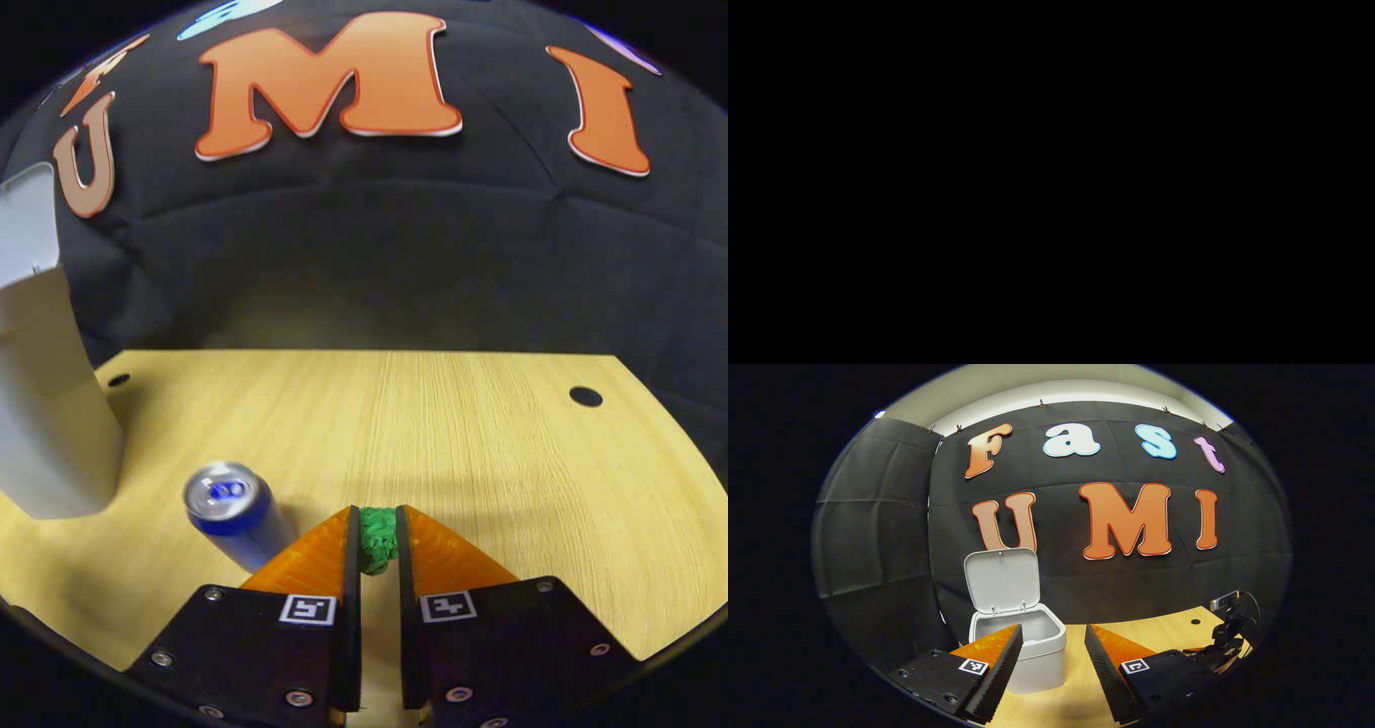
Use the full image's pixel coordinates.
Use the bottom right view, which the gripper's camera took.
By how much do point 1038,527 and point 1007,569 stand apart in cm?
27.3

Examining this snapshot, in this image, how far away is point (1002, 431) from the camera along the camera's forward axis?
25.72 inches

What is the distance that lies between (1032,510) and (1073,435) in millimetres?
467

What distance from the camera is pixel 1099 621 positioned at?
2.244ft

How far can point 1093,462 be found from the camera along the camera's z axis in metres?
0.569

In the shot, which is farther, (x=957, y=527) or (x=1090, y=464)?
(x=957, y=527)

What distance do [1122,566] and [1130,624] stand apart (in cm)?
36.0

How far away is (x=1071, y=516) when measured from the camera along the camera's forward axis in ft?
2.039

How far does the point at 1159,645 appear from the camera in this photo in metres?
0.420

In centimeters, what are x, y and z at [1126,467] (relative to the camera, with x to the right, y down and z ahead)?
(31.1, -37.7, 53.8)

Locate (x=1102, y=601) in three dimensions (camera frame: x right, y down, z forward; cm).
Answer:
(23.1, 26.7, 65.7)

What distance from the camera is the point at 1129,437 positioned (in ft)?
1.638

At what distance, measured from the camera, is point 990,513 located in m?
0.704

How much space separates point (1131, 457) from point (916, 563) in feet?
3.899

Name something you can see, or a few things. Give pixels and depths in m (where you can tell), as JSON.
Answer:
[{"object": "stand", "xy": [1229, 621]}, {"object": "garbage bin", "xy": [1026, 647], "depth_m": 0.282}]

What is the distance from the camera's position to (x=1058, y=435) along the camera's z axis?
23.33 inches

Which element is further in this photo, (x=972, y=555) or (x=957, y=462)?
(x=957, y=462)

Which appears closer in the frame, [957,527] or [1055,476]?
[1055,476]
